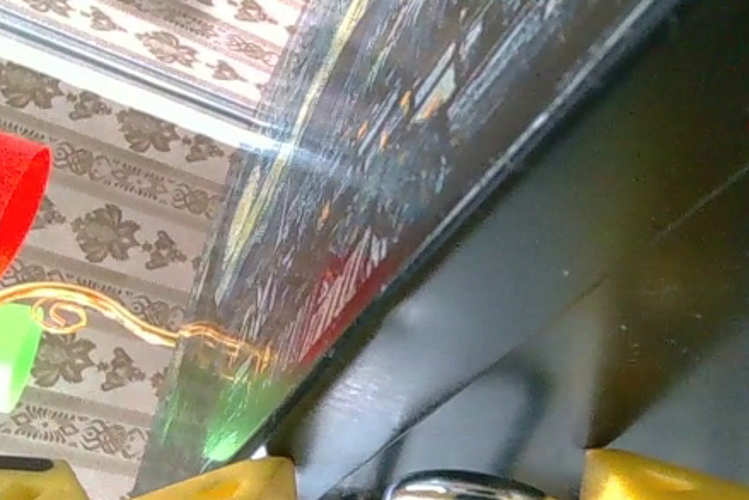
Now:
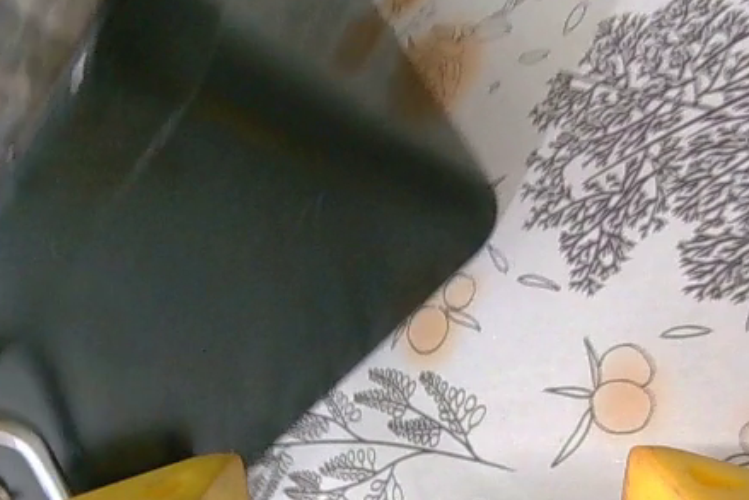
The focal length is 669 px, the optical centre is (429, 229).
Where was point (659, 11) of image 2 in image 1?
out of view
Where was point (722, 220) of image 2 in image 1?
out of view
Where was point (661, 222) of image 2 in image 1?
out of view
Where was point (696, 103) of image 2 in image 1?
out of view
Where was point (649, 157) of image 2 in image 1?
out of view
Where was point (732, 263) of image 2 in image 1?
out of view
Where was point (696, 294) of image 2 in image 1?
out of view
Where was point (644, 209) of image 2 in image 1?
out of view
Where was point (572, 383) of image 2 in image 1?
out of view
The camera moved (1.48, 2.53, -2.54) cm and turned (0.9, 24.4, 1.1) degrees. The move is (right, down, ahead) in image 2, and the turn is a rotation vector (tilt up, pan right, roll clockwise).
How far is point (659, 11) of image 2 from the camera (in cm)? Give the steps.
In image 1: out of view, so can't triangulate
Depth by eye ≈ 13.2 cm
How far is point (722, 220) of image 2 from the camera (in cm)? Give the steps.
In image 1: out of view, so can't triangulate
Depth by eye ≈ 11.0 cm
